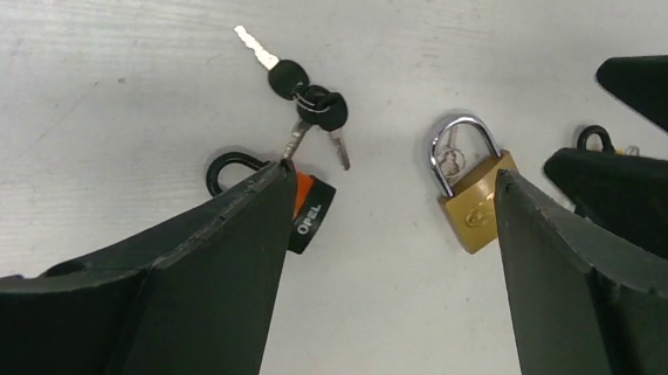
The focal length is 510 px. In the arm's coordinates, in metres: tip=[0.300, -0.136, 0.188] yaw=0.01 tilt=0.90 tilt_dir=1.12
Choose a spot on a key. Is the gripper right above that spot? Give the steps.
Key: at (287, 74)
Going straight down, the gripper lands at: (259, 118)
Error right in the picture ≈ 0.016 m
Error up in the picture ≈ 0.027 m
Picture right, in the arm's axes = (cos(yaw), sin(yaw)) = (cos(0.01), sin(0.01)) = (1.000, 0.010)
Picture up, in the arm's axes = (-sin(yaw), cos(yaw)) = (-0.010, 1.000)
Move = error right * picture right + error up * picture up = 0.016 * (1.000, 0.010) + 0.027 * (-0.010, 1.000) = (0.016, 0.027) m
Target = tip + move = (0.300, -0.136) + (0.016, 0.027) = (0.316, -0.109) m
Length of the move = sqrt(0.016^2 + 0.027^2) = 0.031 m
Lined up (within 0.02 m)? 0.031 >= 0.02, so no
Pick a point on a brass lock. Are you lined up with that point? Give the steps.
Brass lock: at (469, 196)
Going straight down, the gripper lands at: (259, 118)
Error right in the picture ≈ 0.143 m
Error up in the picture ≈ -0.062 m
Picture right, in the arm's axes = (cos(yaw), sin(yaw)) = (cos(0.01), sin(0.01)) = (1.000, 0.010)
Picture up, in the arm's axes = (-sin(yaw), cos(yaw)) = (-0.010, 1.000)
Move = error right * picture right + error up * picture up = 0.143 * (1.000, 0.010) + (-0.062) * (-0.010, 1.000) = (0.144, -0.061) m
Target = tip + move = (0.300, -0.136) + (0.144, -0.061) = (0.444, -0.197) m
Length of the move = sqrt(0.144^2 + (-0.061)^2) = 0.156 m
Lined up (within 0.02 m)? 0.156 >= 0.02, so no
